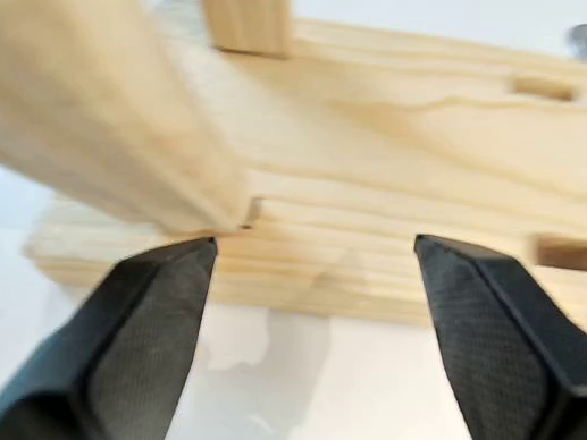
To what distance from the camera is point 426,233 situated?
129 mm

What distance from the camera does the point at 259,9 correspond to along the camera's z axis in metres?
0.150

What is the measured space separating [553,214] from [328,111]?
0.334ft

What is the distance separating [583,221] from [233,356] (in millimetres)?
149

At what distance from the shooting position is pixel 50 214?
12.7 cm

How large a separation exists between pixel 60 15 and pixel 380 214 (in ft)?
0.356

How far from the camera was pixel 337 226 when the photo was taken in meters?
0.129

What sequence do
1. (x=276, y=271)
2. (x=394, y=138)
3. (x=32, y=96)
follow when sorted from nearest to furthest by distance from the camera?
(x=32, y=96), (x=276, y=271), (x=394, y=138)

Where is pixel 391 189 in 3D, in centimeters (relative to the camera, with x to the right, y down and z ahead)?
(3.9, -1.2, 13.6)

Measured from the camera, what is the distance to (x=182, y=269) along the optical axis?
0.077m

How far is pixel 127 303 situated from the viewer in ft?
0.199

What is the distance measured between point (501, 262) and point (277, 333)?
88 mm

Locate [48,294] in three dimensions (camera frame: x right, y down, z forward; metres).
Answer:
(-0.096, 0.029, 0.138)

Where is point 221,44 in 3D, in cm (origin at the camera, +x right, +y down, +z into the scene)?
(-3.3, -8.2, 16.7)

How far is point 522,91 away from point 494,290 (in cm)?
15.9

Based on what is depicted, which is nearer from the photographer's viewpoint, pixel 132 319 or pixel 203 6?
pixel 132 319

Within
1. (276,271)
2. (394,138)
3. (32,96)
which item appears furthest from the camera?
(394,138)

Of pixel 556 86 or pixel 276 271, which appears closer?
pixel 276 271

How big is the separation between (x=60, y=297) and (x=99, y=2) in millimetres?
123

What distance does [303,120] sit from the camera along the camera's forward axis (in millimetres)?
151

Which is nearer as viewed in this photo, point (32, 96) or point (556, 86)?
point (32, 96)

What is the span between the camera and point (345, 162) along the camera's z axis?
0.141 meters

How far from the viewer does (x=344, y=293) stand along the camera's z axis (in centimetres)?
12.1
